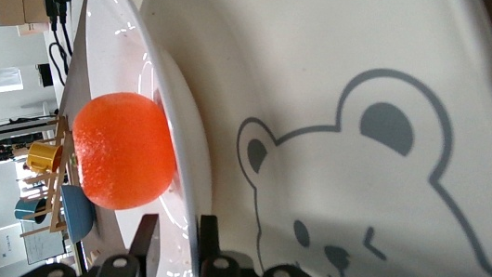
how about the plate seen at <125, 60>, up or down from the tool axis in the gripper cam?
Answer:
up
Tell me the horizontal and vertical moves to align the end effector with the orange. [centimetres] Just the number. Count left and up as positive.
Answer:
(+3.6, +3.7)
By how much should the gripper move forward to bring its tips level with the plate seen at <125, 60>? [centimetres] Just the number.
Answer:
11.0
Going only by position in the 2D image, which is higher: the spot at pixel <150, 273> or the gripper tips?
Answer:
the gripper tips
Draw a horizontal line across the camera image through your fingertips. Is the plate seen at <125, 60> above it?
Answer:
yes
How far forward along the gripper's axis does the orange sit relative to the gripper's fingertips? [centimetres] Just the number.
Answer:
4.9
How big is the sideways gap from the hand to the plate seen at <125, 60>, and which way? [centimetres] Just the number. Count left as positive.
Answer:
+4.5
